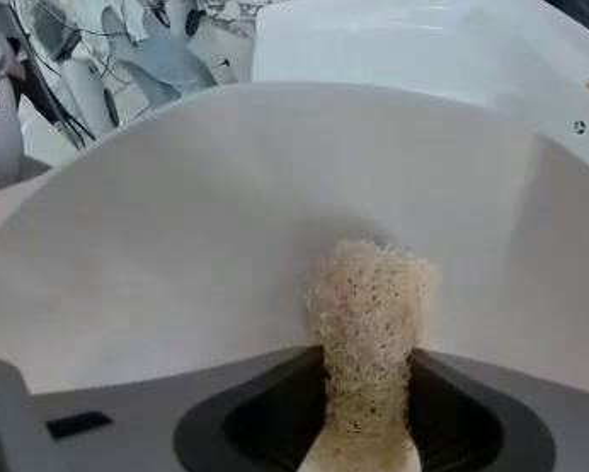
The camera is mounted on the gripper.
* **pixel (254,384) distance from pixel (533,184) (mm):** 126
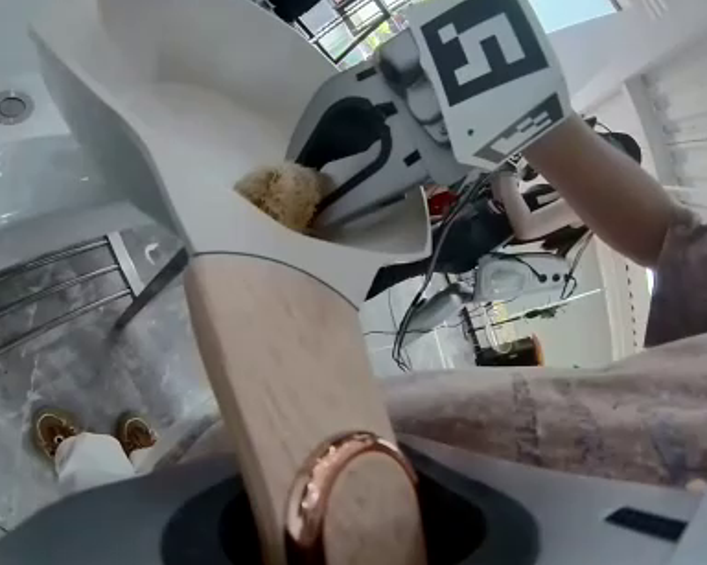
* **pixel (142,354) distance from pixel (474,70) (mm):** 1037
